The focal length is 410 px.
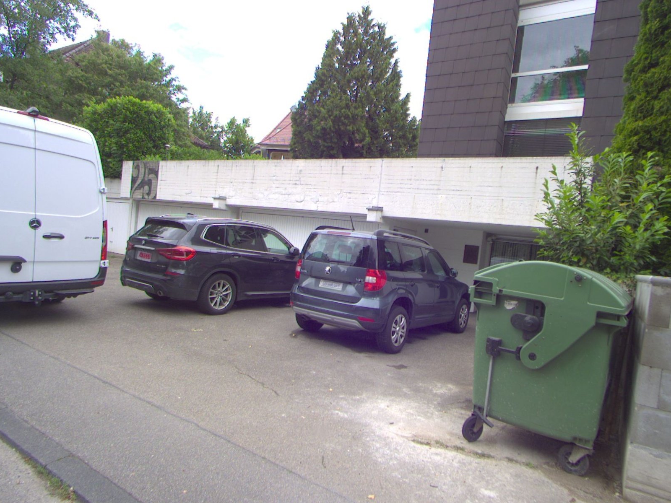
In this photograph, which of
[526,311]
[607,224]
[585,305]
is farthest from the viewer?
[607,224]

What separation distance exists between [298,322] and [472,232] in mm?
6126

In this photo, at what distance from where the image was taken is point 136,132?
1586 centimetres

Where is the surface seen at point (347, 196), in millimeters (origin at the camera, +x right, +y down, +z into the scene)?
(303, -1310, 10345)

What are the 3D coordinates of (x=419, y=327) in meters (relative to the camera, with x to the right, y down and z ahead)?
(1.37, 1.20, 6.65)

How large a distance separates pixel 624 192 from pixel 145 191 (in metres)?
14.7

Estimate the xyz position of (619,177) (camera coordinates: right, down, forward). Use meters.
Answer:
(3.07, -0.77, 4.35)

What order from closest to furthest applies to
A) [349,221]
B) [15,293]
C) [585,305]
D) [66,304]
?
1. [585,305]
2. [15,293]
3. [66,304]
4. [349,221]

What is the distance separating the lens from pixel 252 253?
25.8ft

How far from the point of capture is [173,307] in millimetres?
7583

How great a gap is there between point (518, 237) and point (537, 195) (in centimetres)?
296

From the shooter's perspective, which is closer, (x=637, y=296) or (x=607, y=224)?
(x=637, y=296)

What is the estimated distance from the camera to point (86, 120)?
1753cm

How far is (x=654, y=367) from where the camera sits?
2.54 m

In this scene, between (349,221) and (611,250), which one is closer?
(611,250)

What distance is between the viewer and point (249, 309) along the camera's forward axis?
324 inches

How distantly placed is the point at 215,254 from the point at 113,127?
11746mm

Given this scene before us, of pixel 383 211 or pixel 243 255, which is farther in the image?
pixel 383 211

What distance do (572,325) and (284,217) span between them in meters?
10.1

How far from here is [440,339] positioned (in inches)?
279

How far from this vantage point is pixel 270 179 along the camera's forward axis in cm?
1181

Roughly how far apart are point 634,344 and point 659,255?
1.45 meters

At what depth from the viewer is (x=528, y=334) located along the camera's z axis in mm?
2874
